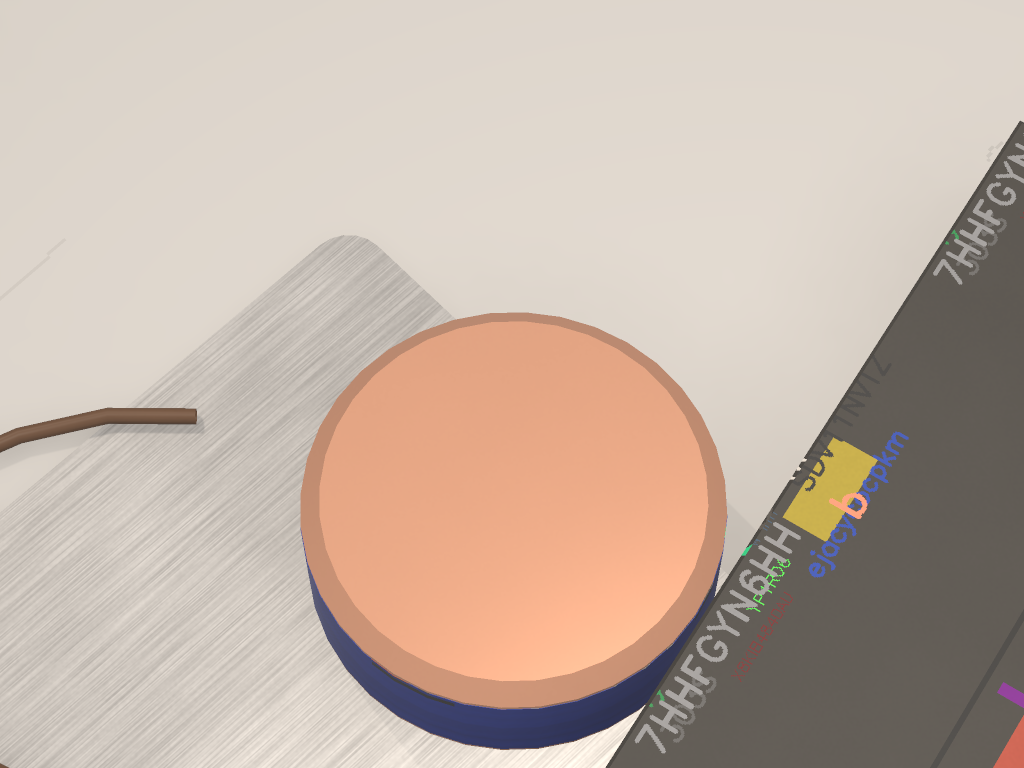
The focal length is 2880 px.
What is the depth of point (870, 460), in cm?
57.6
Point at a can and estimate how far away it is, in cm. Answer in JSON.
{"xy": [512, 529], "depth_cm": 56.6}
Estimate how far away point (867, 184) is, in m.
0.639
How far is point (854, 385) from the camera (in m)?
0.583
